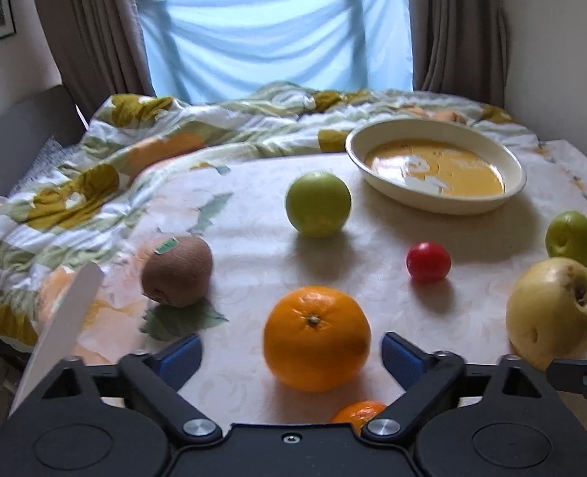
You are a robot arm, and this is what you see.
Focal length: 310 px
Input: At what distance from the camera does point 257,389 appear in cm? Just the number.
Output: 16.6
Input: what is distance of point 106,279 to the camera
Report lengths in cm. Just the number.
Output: 24.5
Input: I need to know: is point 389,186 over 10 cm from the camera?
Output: Yes.
